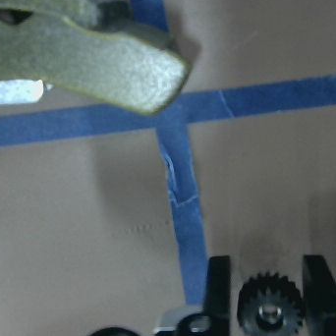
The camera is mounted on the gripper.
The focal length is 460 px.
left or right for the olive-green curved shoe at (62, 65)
left
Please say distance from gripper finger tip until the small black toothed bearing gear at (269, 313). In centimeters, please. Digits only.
1.2
